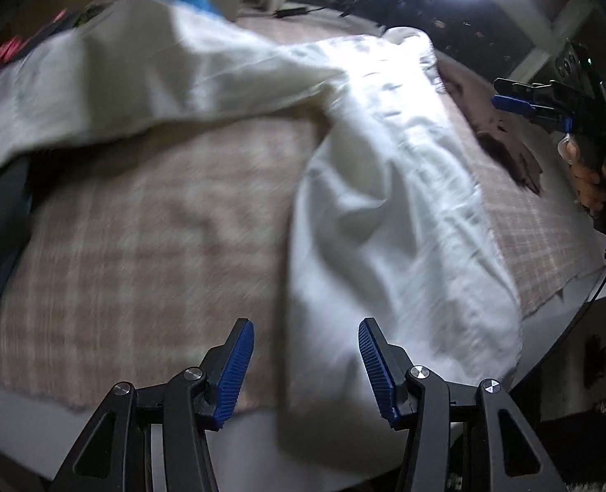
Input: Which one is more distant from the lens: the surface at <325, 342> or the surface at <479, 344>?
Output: The surface at <479, 344>
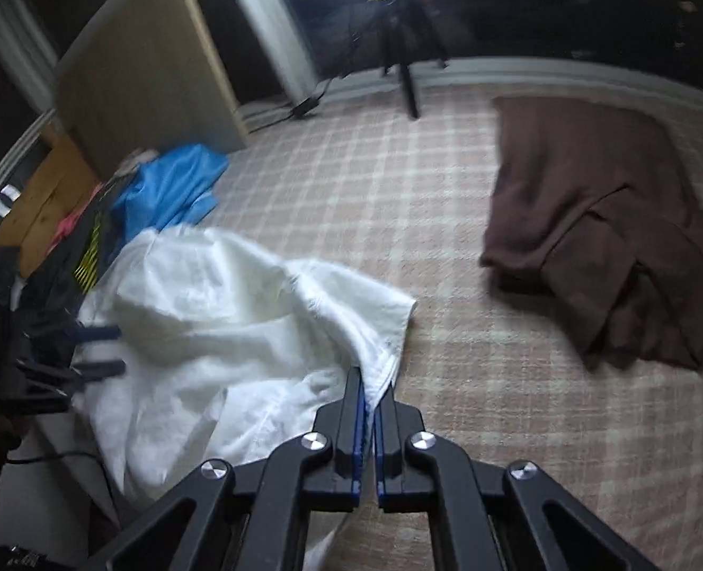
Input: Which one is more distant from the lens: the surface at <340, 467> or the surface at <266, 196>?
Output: The surface at <266, 196>
